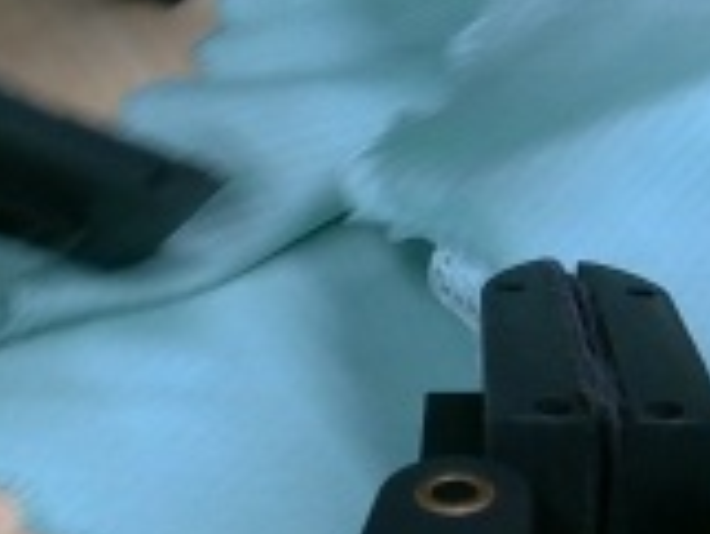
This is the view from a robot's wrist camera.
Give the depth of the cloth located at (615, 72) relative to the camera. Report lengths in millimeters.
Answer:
164
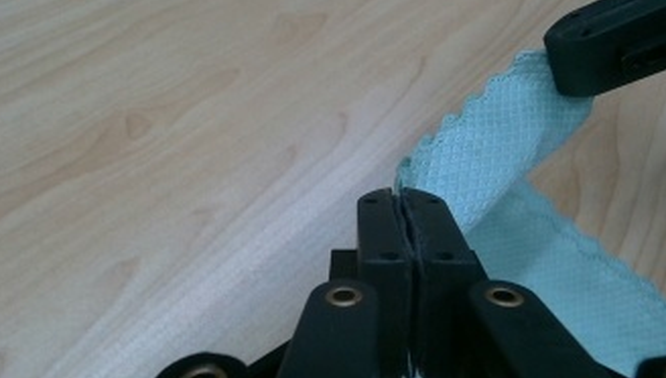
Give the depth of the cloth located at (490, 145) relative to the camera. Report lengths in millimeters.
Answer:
133
